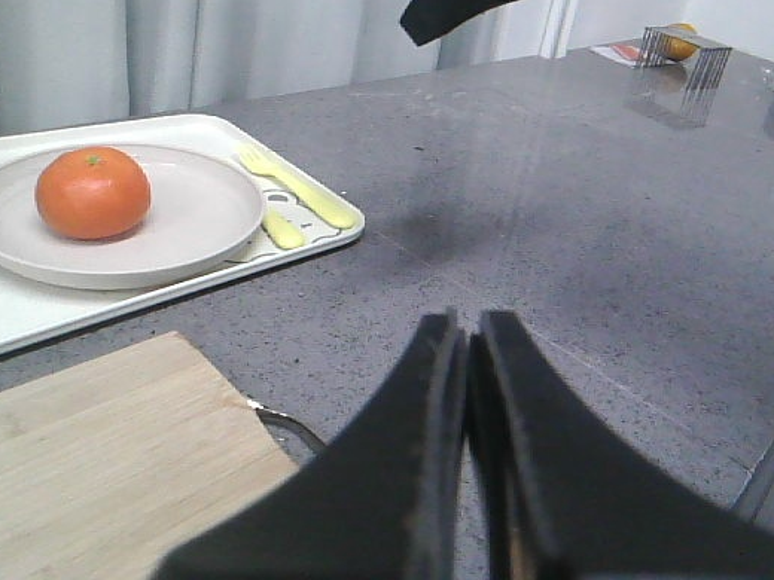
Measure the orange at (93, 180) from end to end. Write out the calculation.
Actual span ≈ 6.6 cm
Endpoints: (93, 146), (93, 240)
Span in the image = 240 − 146 = 94 px
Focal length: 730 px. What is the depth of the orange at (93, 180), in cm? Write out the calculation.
Distance from the camera = focal length × actual span ÷ span in the image = 730 × 6.6 ÷ 94 = 51.3 cm
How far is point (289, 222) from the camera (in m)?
0.59
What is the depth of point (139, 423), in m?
0.37
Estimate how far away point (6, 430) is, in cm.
35.1
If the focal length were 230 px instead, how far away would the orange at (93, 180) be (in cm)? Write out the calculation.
Distance from the camera = focal length × actual span ÷ span in the image = 230 × 6.6 ÷ 94 = 16.1 cm
